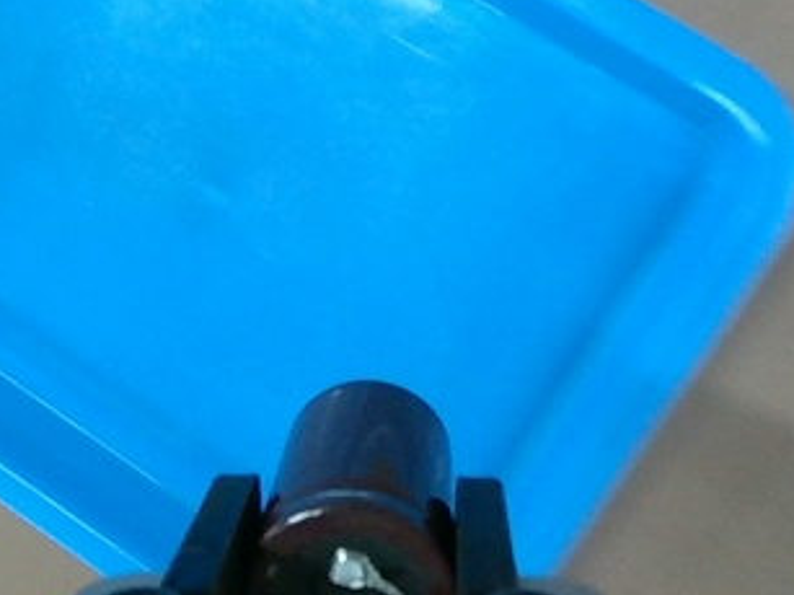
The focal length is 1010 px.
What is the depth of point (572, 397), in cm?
33.8
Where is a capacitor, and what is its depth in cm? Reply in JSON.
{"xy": [350, 529], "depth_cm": 13.4}
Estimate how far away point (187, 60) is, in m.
0.36
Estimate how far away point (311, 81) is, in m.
0.35
